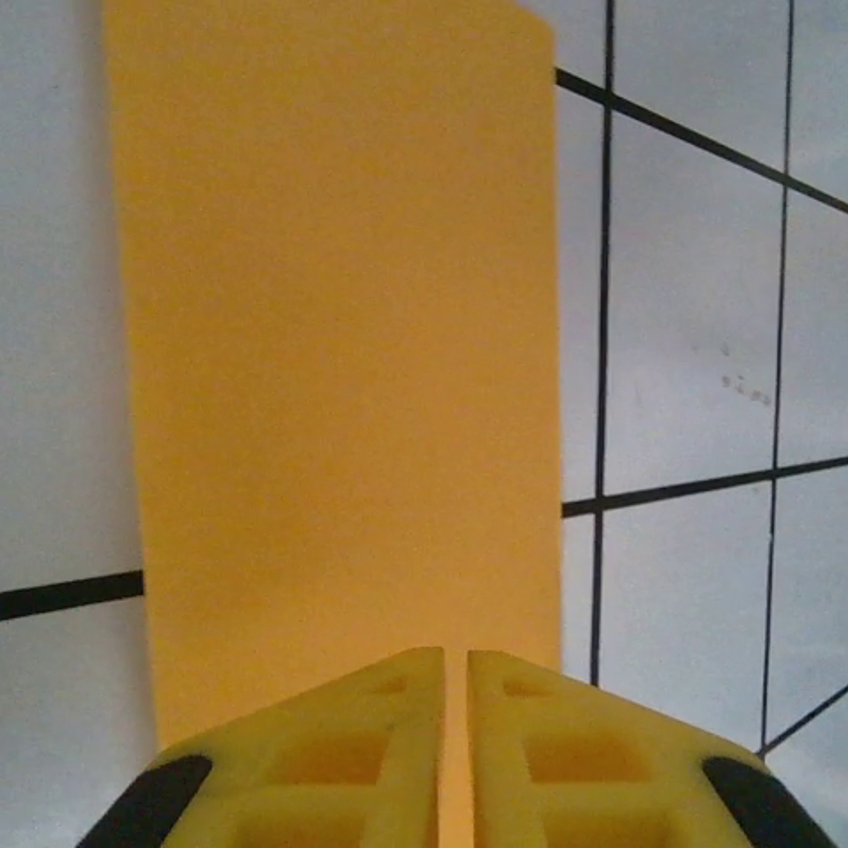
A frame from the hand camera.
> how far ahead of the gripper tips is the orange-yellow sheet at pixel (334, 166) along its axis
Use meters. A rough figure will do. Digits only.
0.06
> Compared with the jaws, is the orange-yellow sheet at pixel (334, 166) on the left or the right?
left
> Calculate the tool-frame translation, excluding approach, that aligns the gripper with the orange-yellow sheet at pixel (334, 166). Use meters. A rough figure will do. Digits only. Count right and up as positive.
[-0.02, 0.06]
